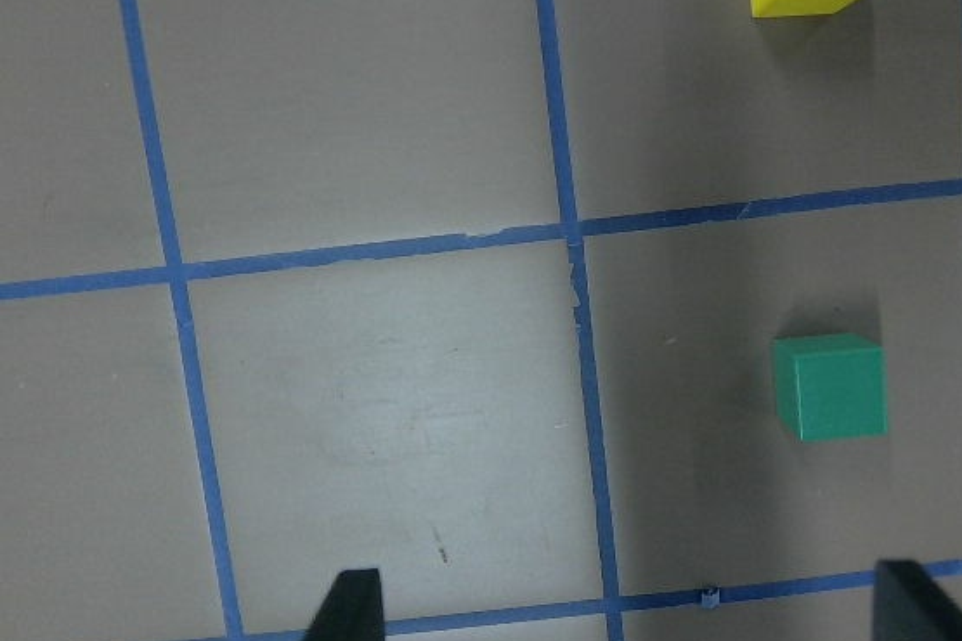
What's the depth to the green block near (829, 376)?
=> 44.0cm
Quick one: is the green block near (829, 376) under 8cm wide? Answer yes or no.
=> yes
